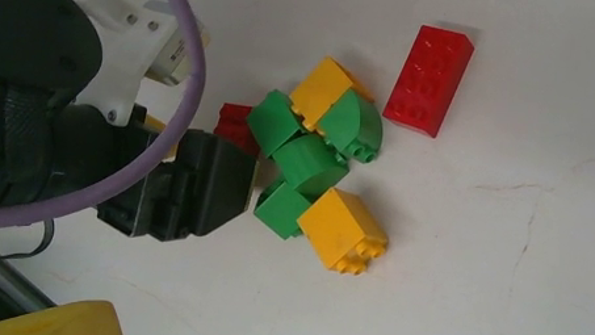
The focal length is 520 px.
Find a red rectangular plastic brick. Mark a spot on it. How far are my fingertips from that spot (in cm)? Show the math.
Where the fingertips would meet: pixel (375, 329), depth ~ 9.4 cm
Red rectangular plastic brick: pixel (439, 58), depth ~ 31.0 cm
Forward = object depth - fingertip depth = 31.0 - 9.4 = 21.6 cm
Right of the fingertips ~ 4.1 cm
Down from the fingertips ~ -8.5 cm
Total distance = sqrt(forward**2 + right**2 + down**2) = sqrt(21.6**2 + 4.1**2 + (-8.5)**2) = 23.6 cm
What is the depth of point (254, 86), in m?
0.406
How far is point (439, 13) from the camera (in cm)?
34.4
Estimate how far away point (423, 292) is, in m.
0.298
